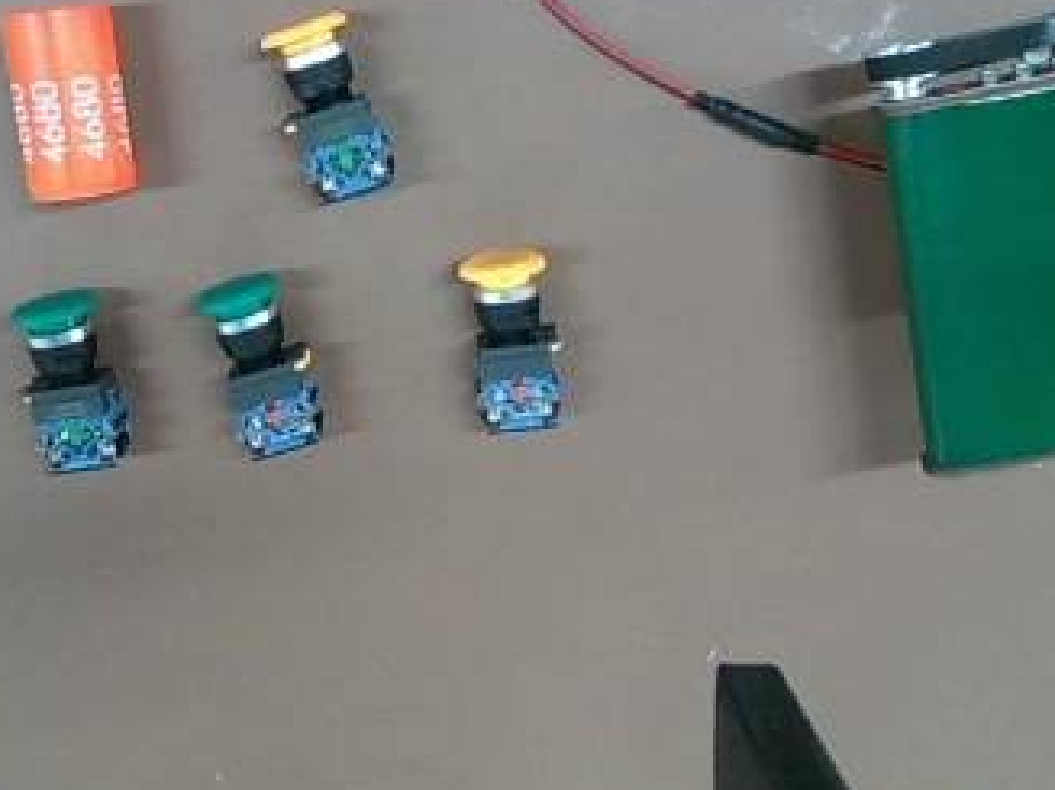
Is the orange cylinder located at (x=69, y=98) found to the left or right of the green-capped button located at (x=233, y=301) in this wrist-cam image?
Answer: left
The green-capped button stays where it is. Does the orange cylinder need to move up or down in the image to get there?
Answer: down
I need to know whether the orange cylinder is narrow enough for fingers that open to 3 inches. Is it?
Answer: Yes.
